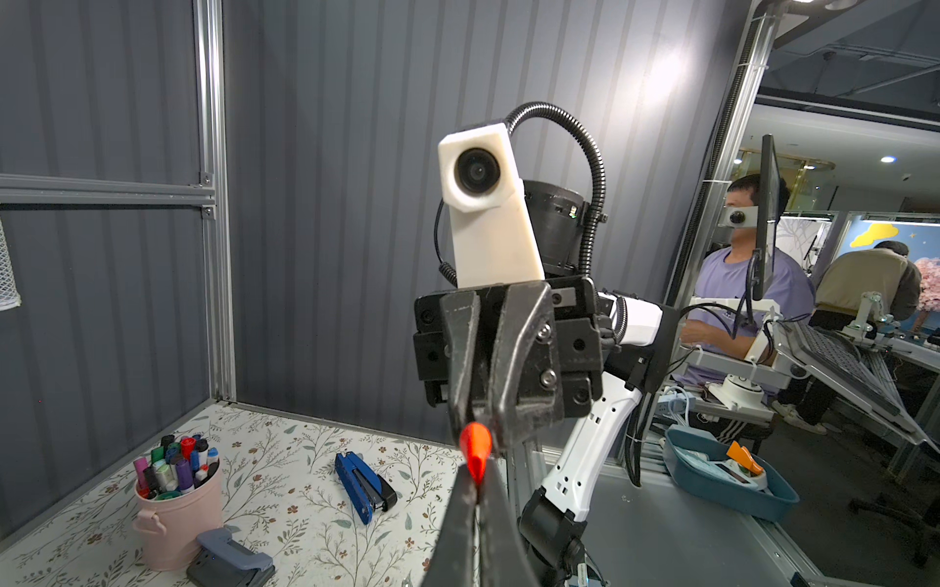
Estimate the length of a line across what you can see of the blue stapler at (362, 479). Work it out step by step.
Actual span ≈ 12.1 cm
Edges: (347, 452), (378, 507)
Apparent span = √((378 - 347)² + (507 - 452)²) = 63 px
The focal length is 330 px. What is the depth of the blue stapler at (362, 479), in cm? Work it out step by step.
Distance from the camera = focal length × actual span / apparent span = 330 × 12.1 / 63 = 63.4 cm
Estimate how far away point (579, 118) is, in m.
0.643
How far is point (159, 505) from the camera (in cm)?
42.9
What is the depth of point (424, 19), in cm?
62.4
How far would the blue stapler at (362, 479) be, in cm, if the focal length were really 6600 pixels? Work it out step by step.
Distance from the camera = focal length × actual span / apparent span = 6600 × 12.1 / 63 = 1267.6 cm
